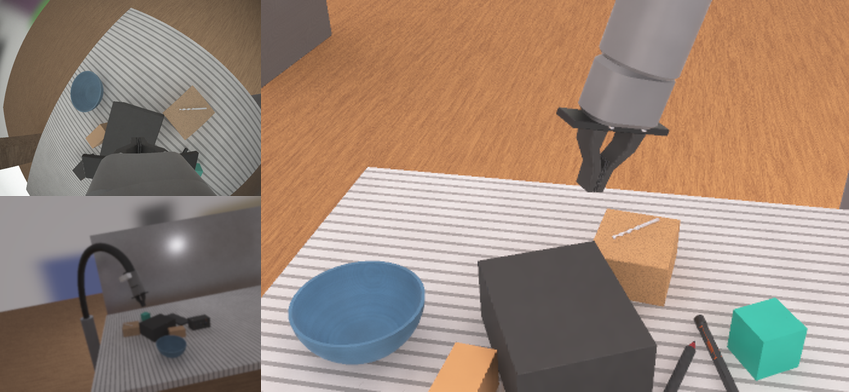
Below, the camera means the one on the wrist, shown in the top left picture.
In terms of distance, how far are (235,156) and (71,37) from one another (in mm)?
1933

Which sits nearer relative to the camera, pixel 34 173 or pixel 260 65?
pixel 34 173

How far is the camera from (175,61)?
0.876 ft

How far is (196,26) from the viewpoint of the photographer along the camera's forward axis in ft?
2.785

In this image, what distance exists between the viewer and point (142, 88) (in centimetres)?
29.1

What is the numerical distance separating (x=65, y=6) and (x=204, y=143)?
2.884m

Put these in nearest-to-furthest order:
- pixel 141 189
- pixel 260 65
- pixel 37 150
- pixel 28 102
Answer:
1. pixel 141 189
2. pixel 37 150
3. pixel 260 65
4. pixel 28 102

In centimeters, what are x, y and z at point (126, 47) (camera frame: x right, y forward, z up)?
(-1.2, 31.4, 14.5)

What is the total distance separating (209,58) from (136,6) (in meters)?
1.289

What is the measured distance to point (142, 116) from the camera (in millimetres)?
221

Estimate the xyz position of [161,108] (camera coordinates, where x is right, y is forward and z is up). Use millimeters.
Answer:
(74, 272, -25)

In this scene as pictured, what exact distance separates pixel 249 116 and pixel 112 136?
14.02 inches

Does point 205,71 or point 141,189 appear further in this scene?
point 205,71

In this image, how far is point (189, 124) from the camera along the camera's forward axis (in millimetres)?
208

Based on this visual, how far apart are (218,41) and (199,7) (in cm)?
46.5

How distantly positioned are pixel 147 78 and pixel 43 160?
0.648m

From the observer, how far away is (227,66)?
74.5 cm

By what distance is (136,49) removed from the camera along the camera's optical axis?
0.303m

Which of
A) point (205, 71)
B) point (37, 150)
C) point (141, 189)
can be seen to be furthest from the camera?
point (37, 150)

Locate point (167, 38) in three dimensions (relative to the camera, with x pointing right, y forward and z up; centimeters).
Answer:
(10.0, 27.7, 16.2)

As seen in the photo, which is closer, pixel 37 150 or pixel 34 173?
pixel 37 150

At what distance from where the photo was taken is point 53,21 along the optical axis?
1690 millimetres
